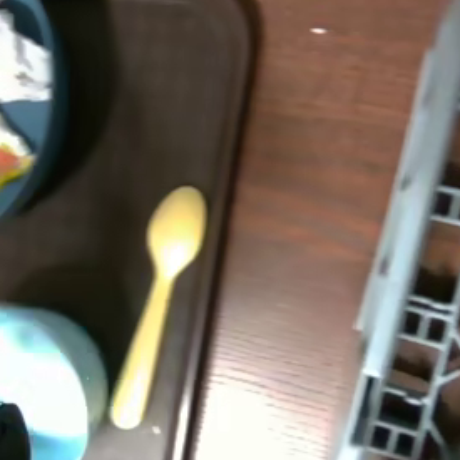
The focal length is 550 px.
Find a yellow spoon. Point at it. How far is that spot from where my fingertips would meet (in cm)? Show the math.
Where the fingertips would meet: at (241, 449), depth ≈ 9.5 cm
Yellow spoon: at (161, 293), depth ≈ 34.2 cm
Forward = object depth − fingertip depth = 34.2 − 9.5 = 24.7 cm
Right of the fingertips ≈ -5.1 cm
Down from the fingertips ≈ -0.7 cm
Distance = √(forward² + right² + down²) = √(24.7² + (-5.1)² + (-0.7)²) = 25.2 cm
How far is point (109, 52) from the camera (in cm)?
34.8
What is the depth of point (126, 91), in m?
0.346
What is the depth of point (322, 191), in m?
0.322
